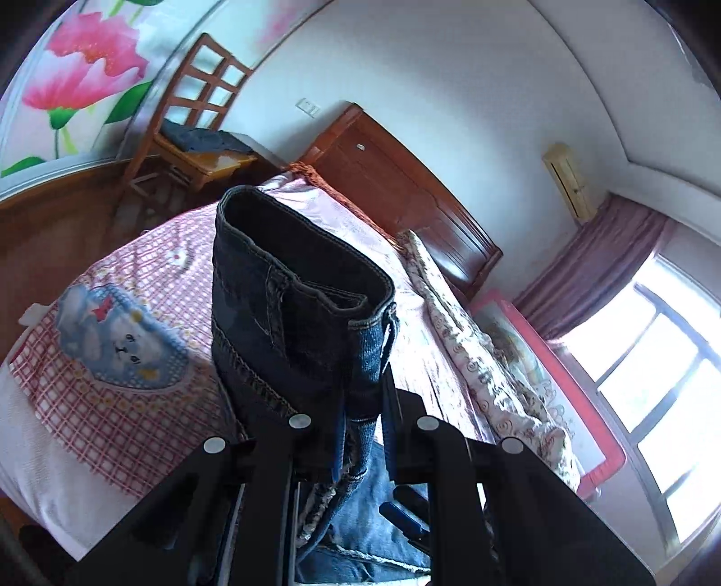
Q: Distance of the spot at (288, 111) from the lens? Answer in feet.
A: 4.8 ft
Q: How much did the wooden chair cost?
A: The photo can't show what the chair cost, so I can't tell.
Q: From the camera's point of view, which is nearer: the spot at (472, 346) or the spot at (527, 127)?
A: The spot at (472, 346)
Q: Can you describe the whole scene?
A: This is a tilted, wide-angle view of a bedroom, with dark denim clothing held in a black gripper in the foreground. Behind it is a bed with a pink patterned cover and a brown wooden headboard against a white wall. A wooden chair stands near a panel with pink flowers on the left, and a bright window with a mauve curtain is on the right.
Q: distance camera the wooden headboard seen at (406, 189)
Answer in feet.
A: 5.7 ft
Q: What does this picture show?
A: A black gripper is holding up a piece of dark denim clothing over a bed in a bedroom.
